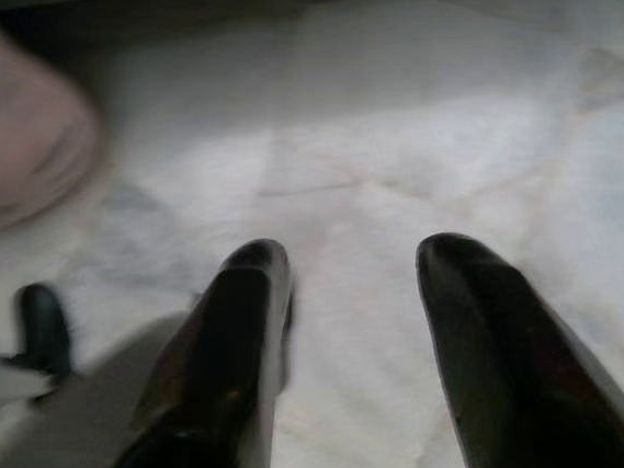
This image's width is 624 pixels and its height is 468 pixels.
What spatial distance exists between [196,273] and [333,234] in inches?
7.74

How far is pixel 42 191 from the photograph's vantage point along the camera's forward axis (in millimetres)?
521

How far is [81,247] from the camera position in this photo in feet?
1.979

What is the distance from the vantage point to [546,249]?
604 mm

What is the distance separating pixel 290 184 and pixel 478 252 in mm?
529

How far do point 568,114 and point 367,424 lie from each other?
0.506 m

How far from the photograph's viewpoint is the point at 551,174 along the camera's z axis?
601mm

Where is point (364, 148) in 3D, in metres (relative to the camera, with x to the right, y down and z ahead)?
(0.072, -0.118, 0.606)

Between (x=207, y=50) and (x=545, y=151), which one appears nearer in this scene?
(x=545, y=151)

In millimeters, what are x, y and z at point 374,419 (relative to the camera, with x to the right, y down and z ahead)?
(87, 258, 609)

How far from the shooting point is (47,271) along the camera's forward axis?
0.607 metres

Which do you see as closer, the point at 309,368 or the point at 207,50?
the point at 309,368

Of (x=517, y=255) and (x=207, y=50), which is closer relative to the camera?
(x=517, y=255)

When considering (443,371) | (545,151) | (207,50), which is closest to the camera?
(443,371)

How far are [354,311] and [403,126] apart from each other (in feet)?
0.864

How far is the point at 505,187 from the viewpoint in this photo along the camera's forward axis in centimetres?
60.2

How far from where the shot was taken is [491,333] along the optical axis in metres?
0.065

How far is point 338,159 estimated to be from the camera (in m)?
0.605

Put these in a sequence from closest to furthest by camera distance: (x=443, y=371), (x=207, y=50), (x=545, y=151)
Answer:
(x=443, y=371) → (x=545, y=151) → (x=207, y=50)

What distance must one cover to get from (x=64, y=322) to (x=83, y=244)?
13.3 centimetres

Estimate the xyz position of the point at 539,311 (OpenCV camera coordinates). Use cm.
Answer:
(3.4, 1.2, 6.6)

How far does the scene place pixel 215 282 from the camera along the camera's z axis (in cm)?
7.6

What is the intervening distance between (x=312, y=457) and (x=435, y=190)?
1.347 feet
